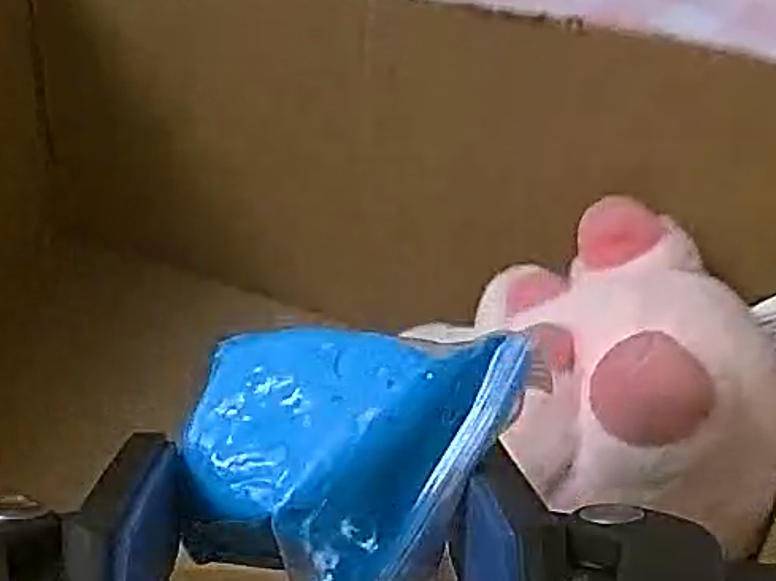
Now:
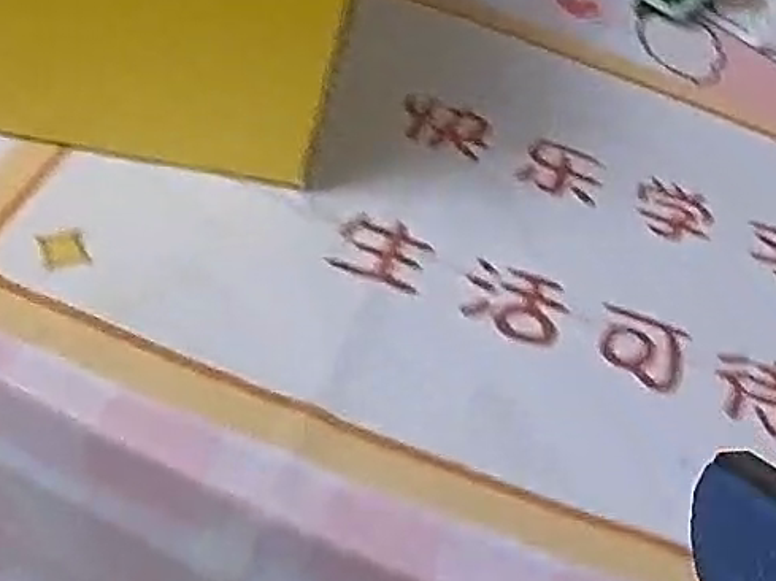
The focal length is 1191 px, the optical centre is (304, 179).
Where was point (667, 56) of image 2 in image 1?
out of view
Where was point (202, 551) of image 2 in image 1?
out of view
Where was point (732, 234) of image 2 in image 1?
out of view
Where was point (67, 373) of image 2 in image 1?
out of view
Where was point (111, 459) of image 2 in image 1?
out of view
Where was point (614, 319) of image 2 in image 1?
out of view
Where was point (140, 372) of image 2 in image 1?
out of view
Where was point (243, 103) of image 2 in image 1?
out of view
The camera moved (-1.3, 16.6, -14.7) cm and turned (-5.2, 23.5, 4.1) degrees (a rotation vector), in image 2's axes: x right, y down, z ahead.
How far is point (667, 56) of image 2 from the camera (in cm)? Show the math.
Same point in image 1: out of view, so can't triangulate
Depth by eye ≈ 42.6 cm
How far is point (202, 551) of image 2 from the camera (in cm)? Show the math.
Same point in image 1: out of view, so can't triangulate
Depth by eye ≈ 25.9 cm
